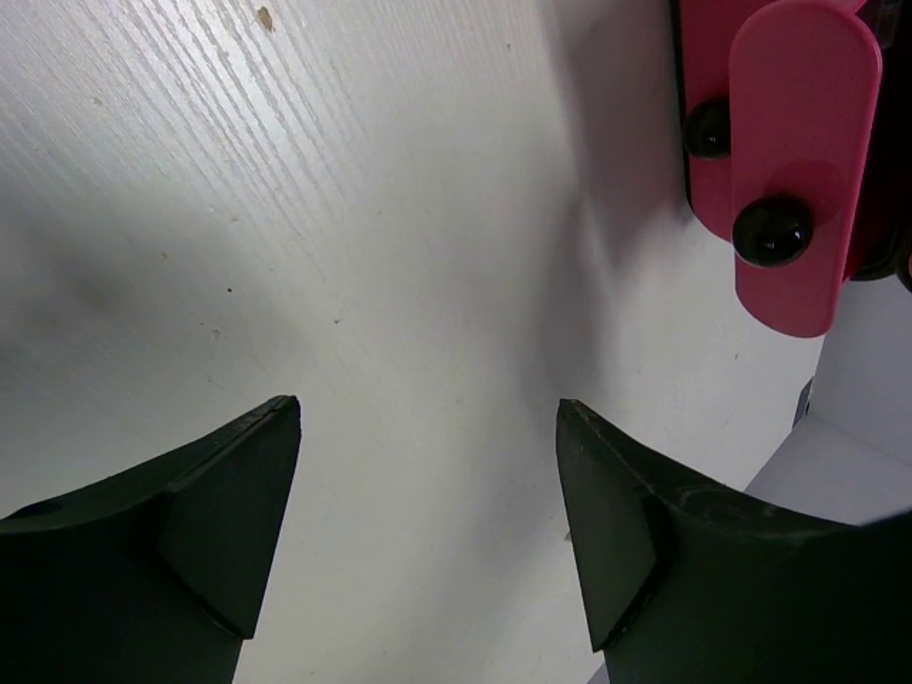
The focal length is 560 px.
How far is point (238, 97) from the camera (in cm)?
17.3
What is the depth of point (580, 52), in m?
0.253
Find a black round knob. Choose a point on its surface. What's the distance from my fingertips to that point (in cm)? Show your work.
Where the fingertips would meet: at (425, 410), depth ≈ 14.9 cm
Black round knob: at (774, 228), depth ≈ 22.8 cm
Forward = object depth − fingertip depth = 22.8 − 14.9 = 7.9 cm
Right of the fingertips ≈ 14.1 cm
Down from the fingertips ≈ -6.5 cm
Distance = √(forward² + right² + down²) = √(7.9² + 14.1² + (-6.5)²) = 17.4 cm
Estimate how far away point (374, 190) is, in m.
0.217
